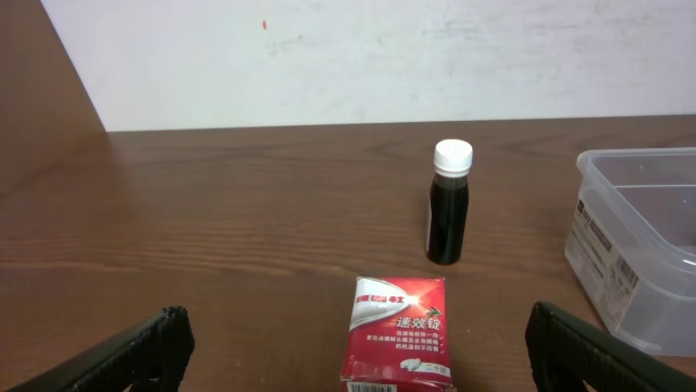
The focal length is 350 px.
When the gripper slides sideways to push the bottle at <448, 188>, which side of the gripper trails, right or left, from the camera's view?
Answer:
Left.
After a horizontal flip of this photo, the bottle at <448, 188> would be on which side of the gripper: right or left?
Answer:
Left.
